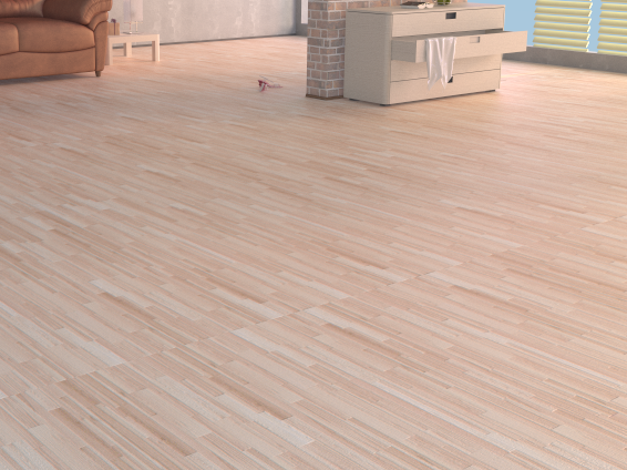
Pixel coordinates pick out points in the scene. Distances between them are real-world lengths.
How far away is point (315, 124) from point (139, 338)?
327 cm

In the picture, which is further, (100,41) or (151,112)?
(100,41)

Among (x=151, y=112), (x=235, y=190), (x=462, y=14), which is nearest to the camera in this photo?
(x=235, y=190)

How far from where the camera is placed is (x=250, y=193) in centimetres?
420

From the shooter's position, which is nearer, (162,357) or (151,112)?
(162,357)

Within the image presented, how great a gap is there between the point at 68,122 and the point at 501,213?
2851 mm

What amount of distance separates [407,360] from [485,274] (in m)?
0.77

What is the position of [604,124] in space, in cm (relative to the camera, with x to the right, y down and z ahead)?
(171, -65, 592)

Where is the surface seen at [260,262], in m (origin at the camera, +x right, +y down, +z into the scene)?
(-0.18, 0.09, 3.32)

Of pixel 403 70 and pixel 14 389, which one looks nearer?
pixel 14 389

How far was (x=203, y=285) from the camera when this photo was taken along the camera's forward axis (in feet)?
10.1

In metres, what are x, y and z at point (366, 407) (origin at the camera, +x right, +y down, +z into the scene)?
(0.12, 0.40, 2.34)

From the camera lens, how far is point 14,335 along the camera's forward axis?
2.67 m

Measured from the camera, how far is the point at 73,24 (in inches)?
289

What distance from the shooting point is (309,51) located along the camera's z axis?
21.9 feet

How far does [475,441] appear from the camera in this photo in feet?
7.22

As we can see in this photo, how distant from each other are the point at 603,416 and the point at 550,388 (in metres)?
0.16

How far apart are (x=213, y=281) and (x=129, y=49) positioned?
6266mm

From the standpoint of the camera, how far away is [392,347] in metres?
2.67

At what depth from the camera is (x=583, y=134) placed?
221 inches

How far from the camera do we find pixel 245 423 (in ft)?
7.33

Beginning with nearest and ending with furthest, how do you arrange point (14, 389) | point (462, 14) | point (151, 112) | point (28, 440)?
point (28, 440) → point (14, 389) → point (151, 112) → point (462, 14)

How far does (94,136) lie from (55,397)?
10.4ft
